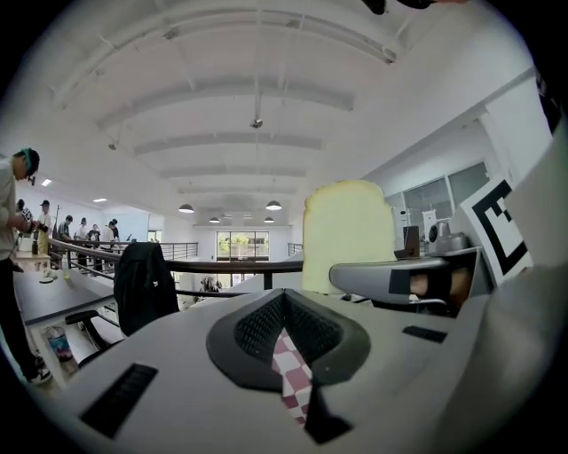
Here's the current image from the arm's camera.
I want the depth gap: how far behind the spot at pixel <214, 139> is the spot at pixel <175, 168>?
A. 4.4 ft B. 2.5 ft
B

What distance separates the spot at pixel <304, 145> from the camera?
A. 4.9 ft B. 9.9 ft
B

How much distance separates the camera from the spot at pixel <261, 223>?
A. 74.1 ft B. 40.2 ft C. 21.8 ft
C

Tell me whether the spot at pixel <215, 141> is closer to the camera than the spot at pixel <183, 168>.
A. Yes B. No
A

Roughly how far is the spot at pixel <245, 252> from the spot at pixel <261, 223> in the actual scene?
A. 11.3 ft B. 48.4 ft C. 23.4 ft D. 5.5 ft
D

distance camera the spot at pixel <245, 252>
A. 38.6 ft B. 21.6 ft C. 12.1 ft
B

